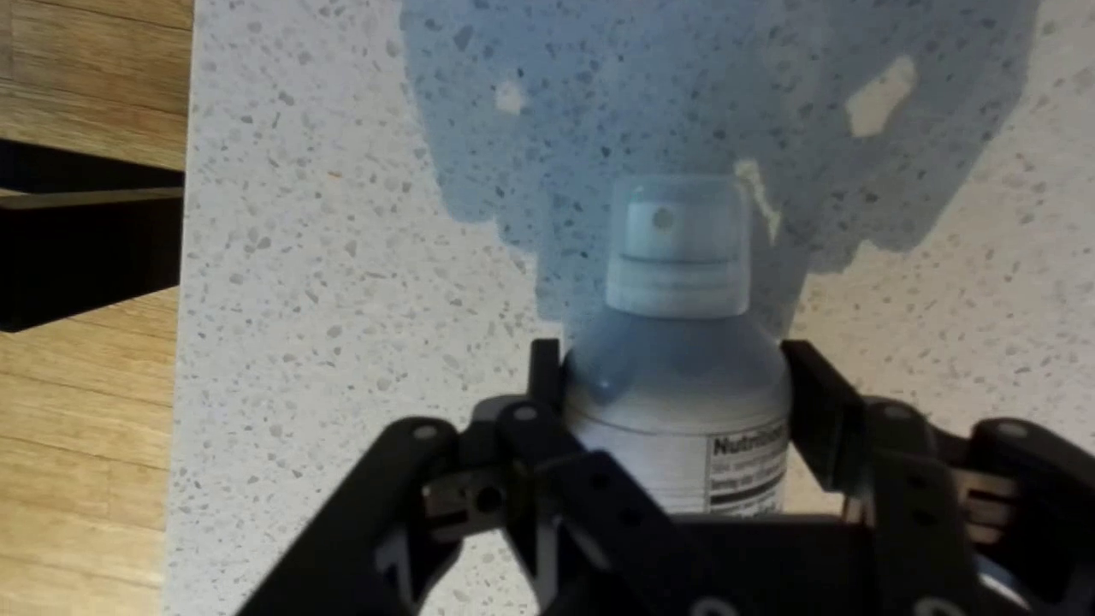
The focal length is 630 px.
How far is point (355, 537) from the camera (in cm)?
8.9
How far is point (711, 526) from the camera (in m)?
0.10
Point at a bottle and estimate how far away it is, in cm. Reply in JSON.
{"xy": [678, 379], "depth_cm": 13.7}
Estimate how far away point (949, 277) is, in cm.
17.8
